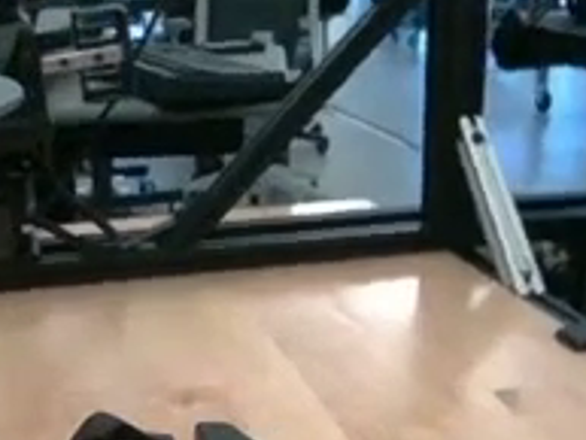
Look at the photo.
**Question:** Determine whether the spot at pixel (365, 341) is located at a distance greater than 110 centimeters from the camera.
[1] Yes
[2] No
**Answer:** 2

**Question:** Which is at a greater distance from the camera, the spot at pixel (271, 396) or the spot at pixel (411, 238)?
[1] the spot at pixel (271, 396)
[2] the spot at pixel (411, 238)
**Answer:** 2

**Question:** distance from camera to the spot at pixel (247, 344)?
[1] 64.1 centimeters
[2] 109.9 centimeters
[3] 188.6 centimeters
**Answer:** 1

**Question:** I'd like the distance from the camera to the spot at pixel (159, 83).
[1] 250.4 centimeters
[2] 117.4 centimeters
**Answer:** 2

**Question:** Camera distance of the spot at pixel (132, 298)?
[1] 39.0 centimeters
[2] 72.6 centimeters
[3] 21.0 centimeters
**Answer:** 2

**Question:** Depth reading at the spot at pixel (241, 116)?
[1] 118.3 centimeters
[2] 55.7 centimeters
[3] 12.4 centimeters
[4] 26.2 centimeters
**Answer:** 1

